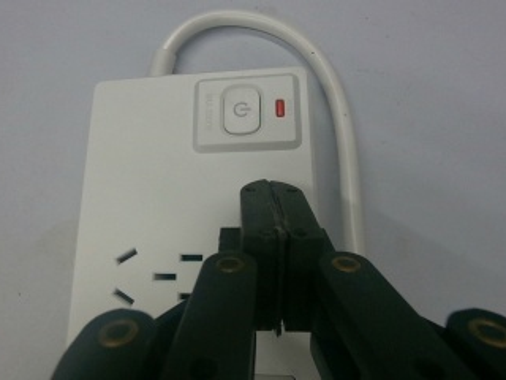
Query: depth of the power button
Result: ~124 millimetres
Query: what is distance between the power button at column 239, row 111 and the lit red indicator at column 280, row 105
Result: ~15 millimetres
Query: Before I do anything, I need to know how wide the power button is.
Result: ~13 millimetres
Query: How far into the scene is the lit red indicator, counting from the camera?
Result: ~123 millimetres
